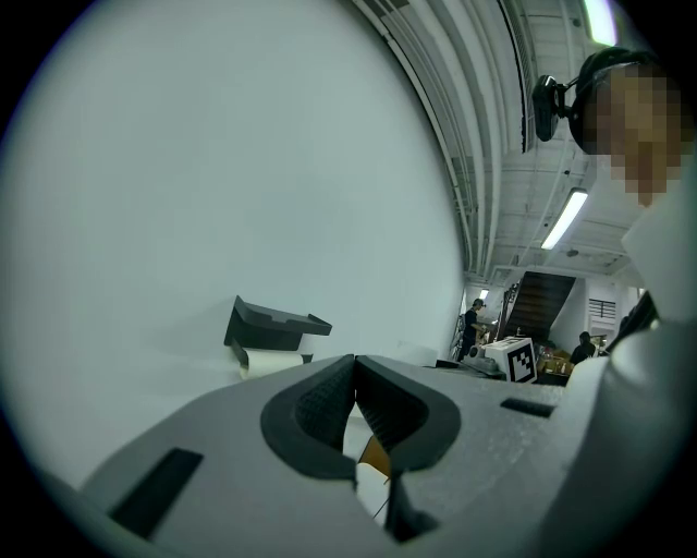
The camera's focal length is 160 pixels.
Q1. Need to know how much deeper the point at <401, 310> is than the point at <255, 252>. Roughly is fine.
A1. about 52 centimeters

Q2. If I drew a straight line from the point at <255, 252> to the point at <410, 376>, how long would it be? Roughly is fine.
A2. about 30 centimeters

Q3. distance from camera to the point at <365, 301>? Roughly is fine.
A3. about 55 centimeters

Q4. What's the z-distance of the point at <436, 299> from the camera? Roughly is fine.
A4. about 138 centimeters

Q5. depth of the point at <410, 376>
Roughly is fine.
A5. about 7 centimeters

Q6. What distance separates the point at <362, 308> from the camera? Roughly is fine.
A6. about 54 centimeters

